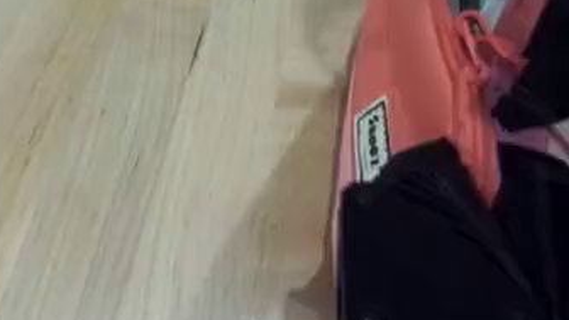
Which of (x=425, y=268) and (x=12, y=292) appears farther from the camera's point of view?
(x=12, y=292)

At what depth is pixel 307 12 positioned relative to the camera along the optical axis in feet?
1.086

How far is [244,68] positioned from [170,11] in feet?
0.178

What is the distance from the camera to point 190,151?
0.287 meters

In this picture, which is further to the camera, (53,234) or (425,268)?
(53,234)

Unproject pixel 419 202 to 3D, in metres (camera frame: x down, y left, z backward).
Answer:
(0.009, -0.030, -0.135)

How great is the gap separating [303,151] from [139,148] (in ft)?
0.246

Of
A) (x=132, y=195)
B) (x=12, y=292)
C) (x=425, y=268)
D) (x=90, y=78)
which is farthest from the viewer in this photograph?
(x=90, y=78)

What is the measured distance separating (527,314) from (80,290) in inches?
7.66

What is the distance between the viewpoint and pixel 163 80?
0.304 m

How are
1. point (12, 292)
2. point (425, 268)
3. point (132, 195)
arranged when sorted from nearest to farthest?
point (425, 268) < point (12, 292) < point (132, 195)

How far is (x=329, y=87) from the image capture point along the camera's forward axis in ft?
1.012

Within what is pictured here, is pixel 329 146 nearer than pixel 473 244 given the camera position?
No

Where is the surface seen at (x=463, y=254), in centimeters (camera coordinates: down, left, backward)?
(1.8, -3.5, -11.9)

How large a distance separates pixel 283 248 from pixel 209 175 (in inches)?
1.88

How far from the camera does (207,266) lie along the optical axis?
26.2 cm

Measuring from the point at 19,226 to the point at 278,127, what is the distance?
11.8 cm

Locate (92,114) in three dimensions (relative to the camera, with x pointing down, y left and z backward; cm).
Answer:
(-2.2, 8.9, -29.3)

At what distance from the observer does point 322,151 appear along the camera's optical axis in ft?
0.953

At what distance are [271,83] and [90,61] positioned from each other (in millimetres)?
89

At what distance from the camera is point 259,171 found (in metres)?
0.284

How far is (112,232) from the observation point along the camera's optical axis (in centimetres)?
26.7

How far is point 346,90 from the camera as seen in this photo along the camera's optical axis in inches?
12.11
